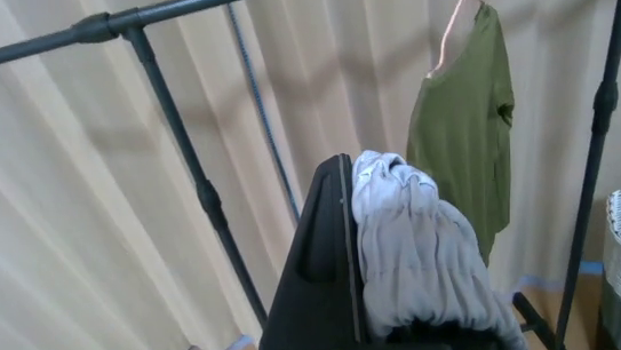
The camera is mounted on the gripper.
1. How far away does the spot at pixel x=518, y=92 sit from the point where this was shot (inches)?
35
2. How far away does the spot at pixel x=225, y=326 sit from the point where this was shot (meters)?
1.30
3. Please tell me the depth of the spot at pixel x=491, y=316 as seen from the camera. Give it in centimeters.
7
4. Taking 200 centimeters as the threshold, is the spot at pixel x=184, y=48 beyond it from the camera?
No.
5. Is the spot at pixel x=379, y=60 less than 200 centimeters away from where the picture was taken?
Yes.
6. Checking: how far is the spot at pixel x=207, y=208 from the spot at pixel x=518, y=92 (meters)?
0.77
